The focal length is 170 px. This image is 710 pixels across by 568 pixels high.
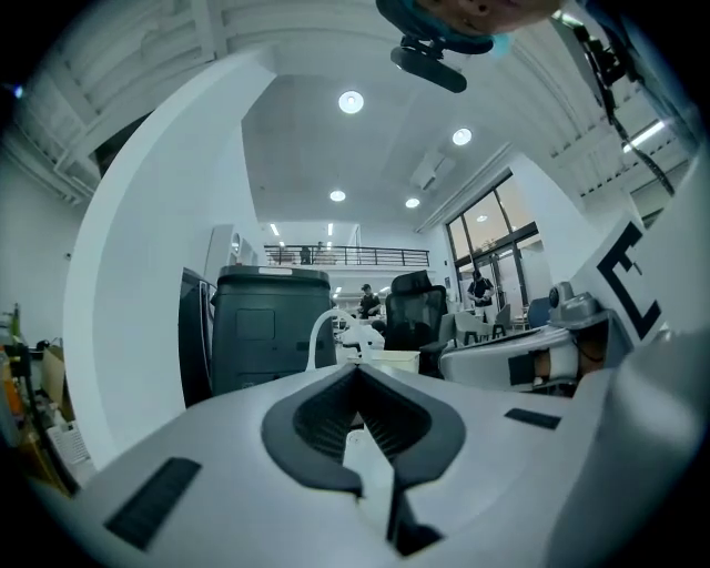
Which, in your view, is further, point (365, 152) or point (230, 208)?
point (365, 152)

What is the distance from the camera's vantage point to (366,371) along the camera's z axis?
96 millimetres

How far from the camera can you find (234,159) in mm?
1797

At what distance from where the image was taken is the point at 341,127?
122.78 inches

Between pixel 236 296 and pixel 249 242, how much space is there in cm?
201.7

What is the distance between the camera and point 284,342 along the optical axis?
24.09 inches

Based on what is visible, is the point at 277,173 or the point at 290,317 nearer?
the point at 290,317

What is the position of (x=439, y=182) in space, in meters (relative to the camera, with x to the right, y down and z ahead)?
(2.671, -3.149, 4.481)

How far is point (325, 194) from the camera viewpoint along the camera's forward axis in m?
5.083

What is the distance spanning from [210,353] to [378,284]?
5688mm

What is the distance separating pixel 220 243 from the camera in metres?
1.550

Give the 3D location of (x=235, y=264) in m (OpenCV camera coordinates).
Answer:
(-1.379, -0.212, 1.712)

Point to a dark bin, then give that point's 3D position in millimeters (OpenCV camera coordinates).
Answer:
(271, 321), at (-326, 151, 610)

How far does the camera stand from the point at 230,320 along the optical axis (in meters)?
0.556

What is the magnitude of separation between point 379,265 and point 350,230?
184.6cm

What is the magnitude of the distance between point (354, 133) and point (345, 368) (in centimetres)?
485.8

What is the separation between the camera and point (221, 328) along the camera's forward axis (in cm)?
54.3

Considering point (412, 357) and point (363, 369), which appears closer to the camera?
point (363, 369)
